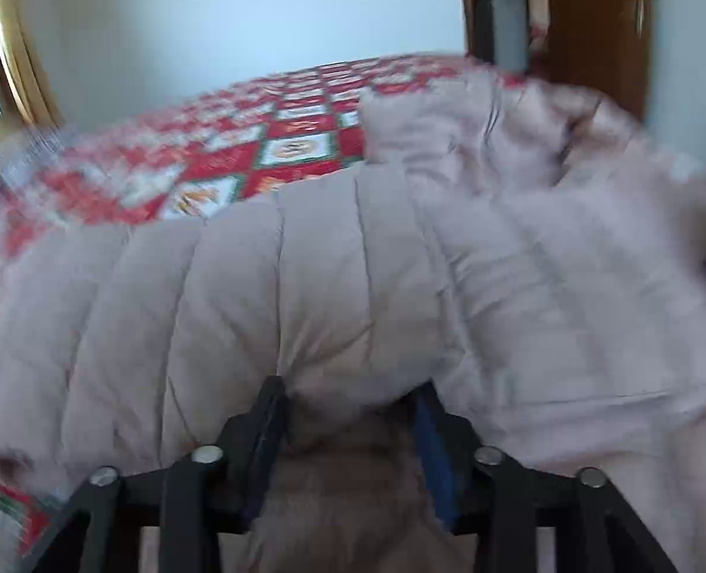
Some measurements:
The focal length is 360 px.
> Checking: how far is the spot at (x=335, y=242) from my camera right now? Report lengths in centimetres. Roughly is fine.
That's 16 cm.
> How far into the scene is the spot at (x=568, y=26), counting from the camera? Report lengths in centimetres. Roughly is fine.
About 162 cm from the camera.
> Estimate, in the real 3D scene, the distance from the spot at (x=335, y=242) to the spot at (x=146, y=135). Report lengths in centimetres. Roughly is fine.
Just about 77 cm.
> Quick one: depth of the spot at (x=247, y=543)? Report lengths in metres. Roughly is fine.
I'd estimate 0.09 m.
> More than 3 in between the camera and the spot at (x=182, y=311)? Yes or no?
yes
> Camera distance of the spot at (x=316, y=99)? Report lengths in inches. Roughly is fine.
Close to 23 in.
